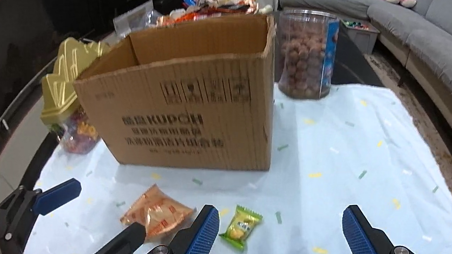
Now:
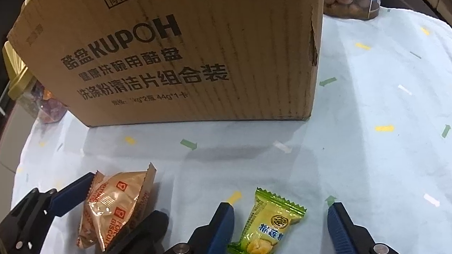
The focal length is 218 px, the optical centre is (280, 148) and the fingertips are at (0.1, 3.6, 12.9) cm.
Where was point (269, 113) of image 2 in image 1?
[246, 166]
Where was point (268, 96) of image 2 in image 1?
[245, 157]
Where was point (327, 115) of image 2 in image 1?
[280, 167]
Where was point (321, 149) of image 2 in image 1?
[274, 186]
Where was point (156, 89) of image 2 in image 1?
[182, 147]
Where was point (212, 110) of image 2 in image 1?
[213, 163]
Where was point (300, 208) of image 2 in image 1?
[260, 216]
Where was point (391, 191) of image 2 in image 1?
[316, 210]
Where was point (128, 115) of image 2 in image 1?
[156, 160]
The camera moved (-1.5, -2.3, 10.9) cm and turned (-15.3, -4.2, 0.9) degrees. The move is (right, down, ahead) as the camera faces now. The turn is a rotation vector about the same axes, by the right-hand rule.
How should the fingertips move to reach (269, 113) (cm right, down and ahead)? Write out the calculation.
Match in image 1: (246, 166)
Lens distortion: small
Corrected for the turn = (246, 166) rotated by (15.3, 4.2, -0.9) degrees = (262, 108)
Disparity in x = 262 - 269 = -7 px, too small to triangulate
Depth ≈ 14.3 cm
Right of the camera = (x - centre x) × depth / focal length = (269 - 280) × 14.3 / 218 = -0.7 cm
Down from the camera = (y - centre y) × depth / focal length = (113 - 148) × 14.3 / 218 = -2.3 cm
From the fingertips = (right, down, depth) - fingertips = (-0.7, -2.3, 14.3) - (0.1, 3.6, 12.9) = (-0.8, -5.9, 1.4) cm
Would the fingertips close on that exact spot? no
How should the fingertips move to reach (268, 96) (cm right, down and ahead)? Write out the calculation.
Match in image 1: (245, 157)
Lens distortion: small
Corrected for the turn = (245, 157) rotated by (15.3, 4.2, -0.9) degrees = (260, 99)
Disparity in x = 260 - 268 = -8 px, too small to triangulate
Depth ≈ 12.6 cm
Right of the camera = (x - centre x) × depth / focal length = (268 - 280) × 12.6 / 218 = -0.7 cm
Down from the camera = (y - centre y) × depth / focal length = (96 - 148) × 12.6 / 218 = -3.0 cm
From the fingertips = (right, down, depth) - fingertips = (-0.7, -3.0, 12.6) - (0.1, 3.6, 12.9) = (-0.8, -6.6, -0.3) cm
Would the fingertips close on that exact spot? no
